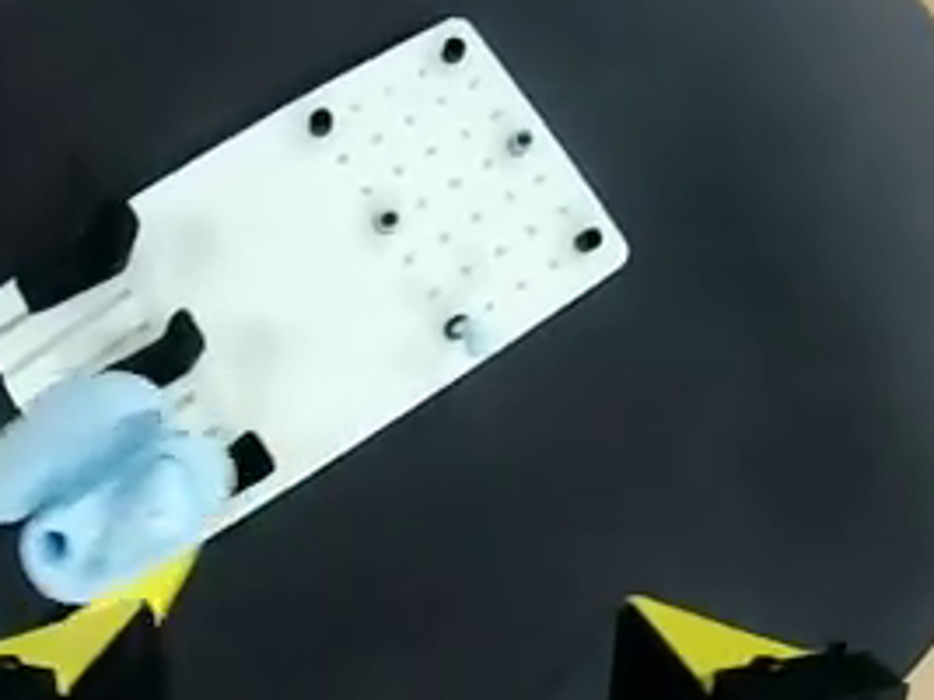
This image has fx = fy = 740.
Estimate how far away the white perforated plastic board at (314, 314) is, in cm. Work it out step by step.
Physical size: about 15.6 cm
Edges: (211, 153), (385, 424)
Size in pixels = sqrt((385 - 211)^2 + (424 - 153)^2) = 322 px
Distance = focal length * physical size / size in pixels = 740 * 15.6 / 322 = 35.9 cm
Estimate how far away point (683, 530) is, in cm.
35.8
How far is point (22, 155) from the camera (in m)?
0.341
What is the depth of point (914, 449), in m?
0.379
